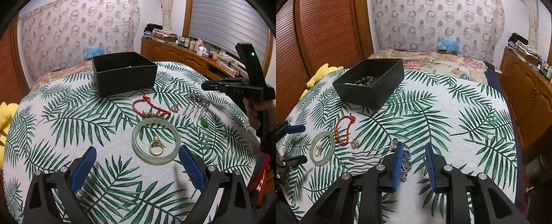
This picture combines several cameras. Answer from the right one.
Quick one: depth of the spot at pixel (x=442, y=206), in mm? Around 101 millimetres.
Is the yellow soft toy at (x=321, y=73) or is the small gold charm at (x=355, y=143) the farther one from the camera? The yellow soft toy.
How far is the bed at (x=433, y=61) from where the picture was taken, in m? Around 1.102 metres.
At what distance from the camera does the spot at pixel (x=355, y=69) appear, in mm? Around 268 millimetres.
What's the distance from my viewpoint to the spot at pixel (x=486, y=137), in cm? Around 16.2 centimetres.
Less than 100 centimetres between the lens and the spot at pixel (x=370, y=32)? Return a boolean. False
